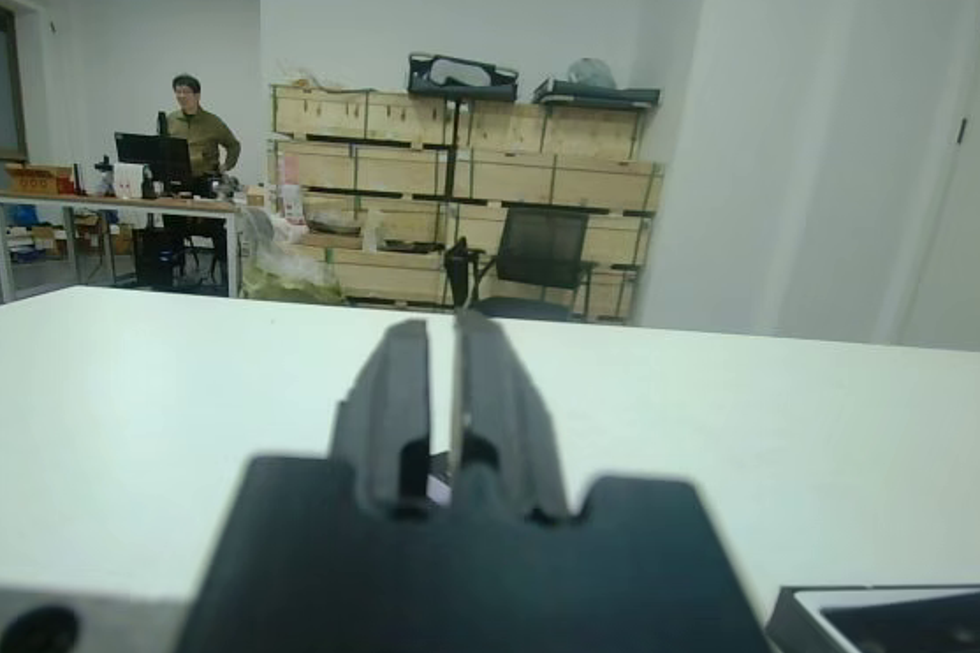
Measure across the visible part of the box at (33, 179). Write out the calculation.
Actual span ≈ 35.1 cm
Edges: (10, 178), (70, 181)
Apparent span = √((70 - 10)² + (181 - 178)²) = 60 px
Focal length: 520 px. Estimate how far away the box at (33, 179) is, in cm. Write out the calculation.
Distance = focal length · actual span / apparent span = 520 · 35.1 / 60 = 304.2 cm
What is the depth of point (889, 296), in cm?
238.0
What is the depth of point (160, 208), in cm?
276.2
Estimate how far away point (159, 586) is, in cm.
21.2
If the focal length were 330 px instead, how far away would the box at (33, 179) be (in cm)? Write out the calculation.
Distance = focal length · actual span / apparent span = 330 · 35.1 / 60 = 193.1 cm
